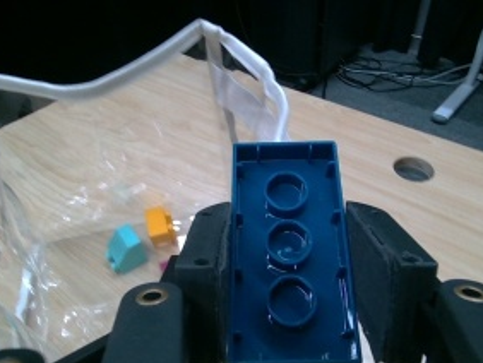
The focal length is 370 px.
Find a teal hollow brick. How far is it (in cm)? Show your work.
Pixel: (127, 250)
Opposite edges: (113, 235), (134, 266)
Size in the image = sqrt((134 - 113)^2 + (266 - 235)^2) = 37 px
True size ≈ 3.7 cm
Distance = focal length * true size / size in the image = 370 * 3.7 / 37 = 37.0 cm
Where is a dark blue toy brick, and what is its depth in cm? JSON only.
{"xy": [293, 321], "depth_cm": 8.6}
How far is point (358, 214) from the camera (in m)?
0.091
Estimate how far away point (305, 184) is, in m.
0.102
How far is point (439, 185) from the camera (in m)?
0.443
